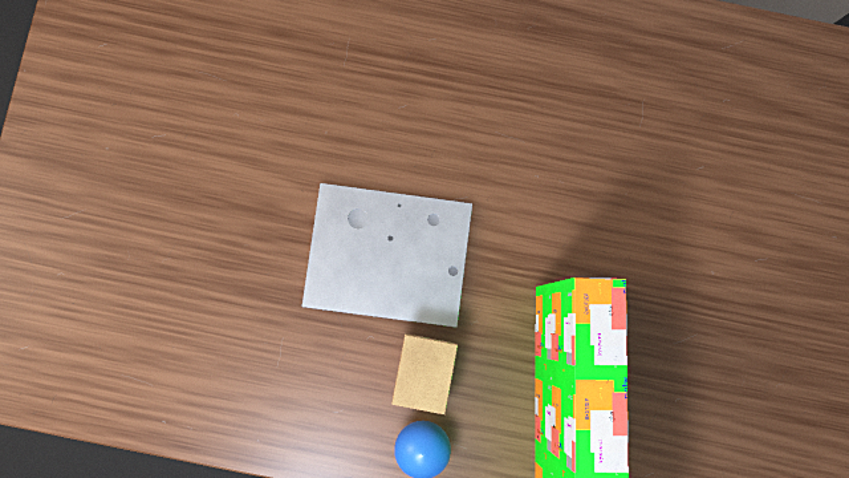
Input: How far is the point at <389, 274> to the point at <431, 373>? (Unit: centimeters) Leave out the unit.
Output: 12
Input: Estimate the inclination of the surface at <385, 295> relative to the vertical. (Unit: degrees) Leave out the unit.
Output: 90
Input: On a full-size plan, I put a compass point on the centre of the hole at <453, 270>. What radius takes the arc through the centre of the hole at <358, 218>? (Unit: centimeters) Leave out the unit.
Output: 11
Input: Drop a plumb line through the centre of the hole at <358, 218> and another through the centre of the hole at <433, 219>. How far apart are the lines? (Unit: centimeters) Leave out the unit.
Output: 8
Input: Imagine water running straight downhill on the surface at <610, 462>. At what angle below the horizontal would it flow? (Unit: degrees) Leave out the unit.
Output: 0
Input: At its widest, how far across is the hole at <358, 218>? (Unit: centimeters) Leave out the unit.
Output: 2
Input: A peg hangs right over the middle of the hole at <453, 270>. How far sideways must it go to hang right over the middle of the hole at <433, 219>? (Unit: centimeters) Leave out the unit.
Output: 6
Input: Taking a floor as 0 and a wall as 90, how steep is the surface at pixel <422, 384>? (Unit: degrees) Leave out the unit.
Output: 0
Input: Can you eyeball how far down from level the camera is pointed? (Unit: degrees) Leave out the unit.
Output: 84
